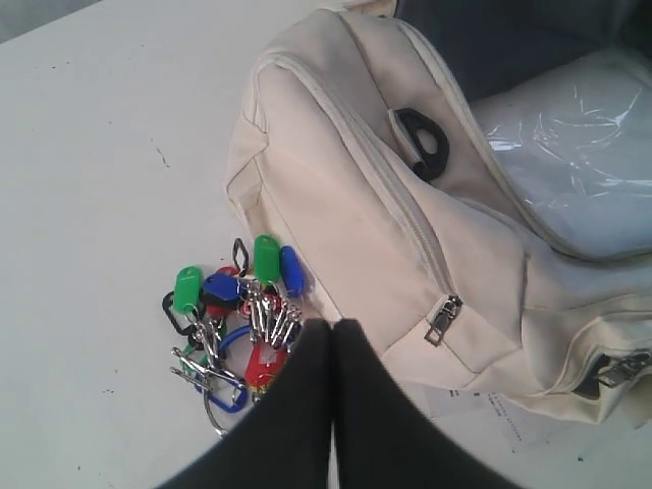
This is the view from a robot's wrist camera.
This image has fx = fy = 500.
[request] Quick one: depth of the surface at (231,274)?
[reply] 43.9 centimeters
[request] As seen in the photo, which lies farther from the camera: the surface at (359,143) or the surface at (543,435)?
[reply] the surface at (543,435)
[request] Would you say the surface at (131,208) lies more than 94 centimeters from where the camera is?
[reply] no
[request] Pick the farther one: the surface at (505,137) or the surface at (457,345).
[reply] the surface at (505,137)
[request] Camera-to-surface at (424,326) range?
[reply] 34.9 centimeters
